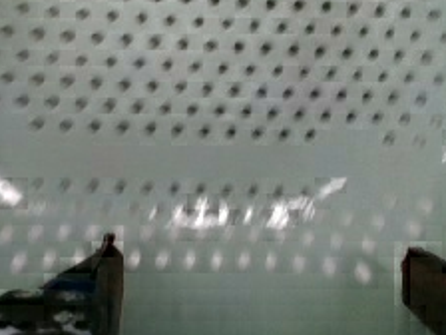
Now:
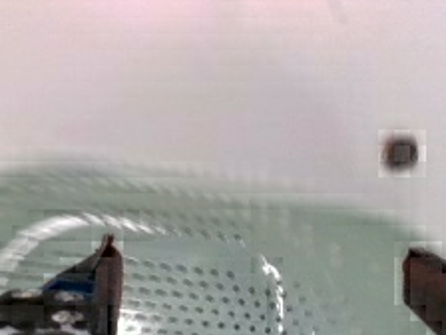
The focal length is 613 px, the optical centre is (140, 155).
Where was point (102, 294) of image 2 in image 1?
on the gripper
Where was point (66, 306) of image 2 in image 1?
on the gripper
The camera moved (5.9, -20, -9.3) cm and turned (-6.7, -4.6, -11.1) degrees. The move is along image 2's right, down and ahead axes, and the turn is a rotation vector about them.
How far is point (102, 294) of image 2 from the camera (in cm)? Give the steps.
In image 1: it moves with the camera, so can't triangulate
Depth ≈ 12.6 cm
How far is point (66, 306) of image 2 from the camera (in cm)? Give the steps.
In image 1: it moves with the camera, so can't triangulate
Depth ≈ 12.1 cm
